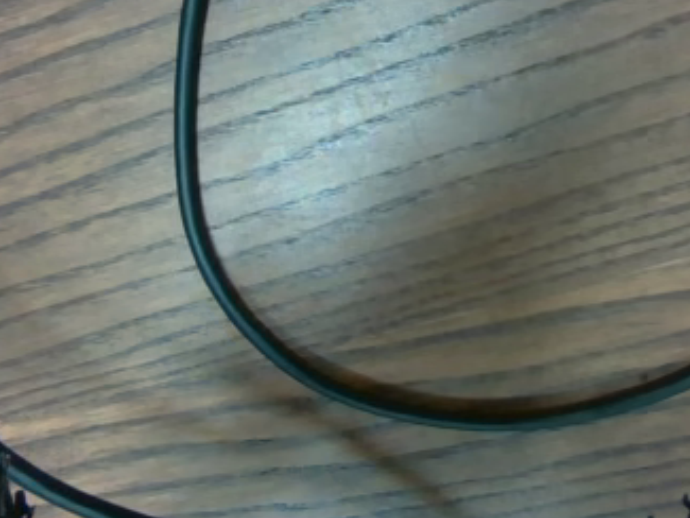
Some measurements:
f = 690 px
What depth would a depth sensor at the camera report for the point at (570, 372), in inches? about 6.5 in
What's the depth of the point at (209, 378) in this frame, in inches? about 6.8 in
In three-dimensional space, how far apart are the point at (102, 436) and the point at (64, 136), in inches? about 3.0 in
